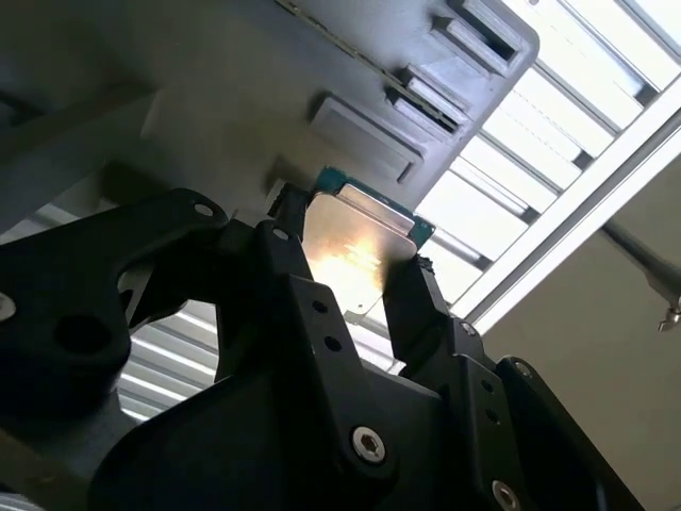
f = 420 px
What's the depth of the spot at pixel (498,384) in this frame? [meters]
Roughly 0.094 m from the viewpoint.
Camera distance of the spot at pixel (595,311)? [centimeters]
I'd estimate 118.5 cm.
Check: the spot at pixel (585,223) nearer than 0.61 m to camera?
Yep.
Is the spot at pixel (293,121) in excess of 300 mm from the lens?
Nope.
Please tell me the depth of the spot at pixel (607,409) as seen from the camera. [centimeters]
Its depth is about 151.9 cm.
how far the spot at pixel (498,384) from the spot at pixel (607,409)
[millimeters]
1788 mm
